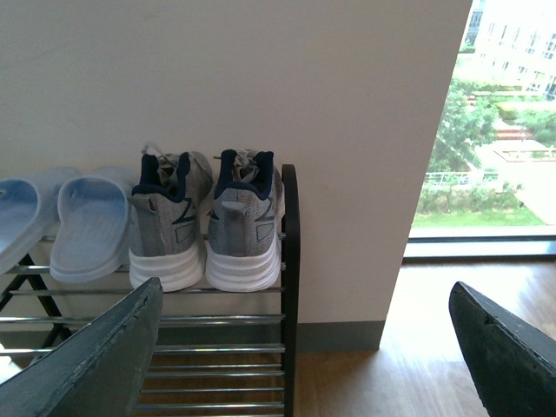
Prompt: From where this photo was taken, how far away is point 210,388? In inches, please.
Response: 31.5 in from the camera.

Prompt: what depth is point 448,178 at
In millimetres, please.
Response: Its depth is about 1091 mm.

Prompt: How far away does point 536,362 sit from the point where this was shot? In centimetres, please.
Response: It's 6.8 cm away.

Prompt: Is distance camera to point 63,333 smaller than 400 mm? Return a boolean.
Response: false

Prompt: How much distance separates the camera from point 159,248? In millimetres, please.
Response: It's about 361 mm away.

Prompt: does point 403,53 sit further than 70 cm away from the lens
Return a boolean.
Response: false

